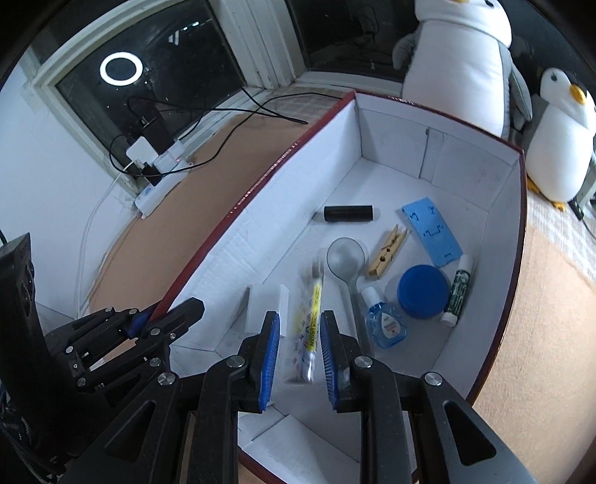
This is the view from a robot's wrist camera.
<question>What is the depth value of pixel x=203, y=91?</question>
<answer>approx. 38.7cm</answer>
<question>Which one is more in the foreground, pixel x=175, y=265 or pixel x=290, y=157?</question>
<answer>pixel x=290, y=157</answer>
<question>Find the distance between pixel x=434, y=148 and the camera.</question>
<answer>approx. 19.7cm</answer>
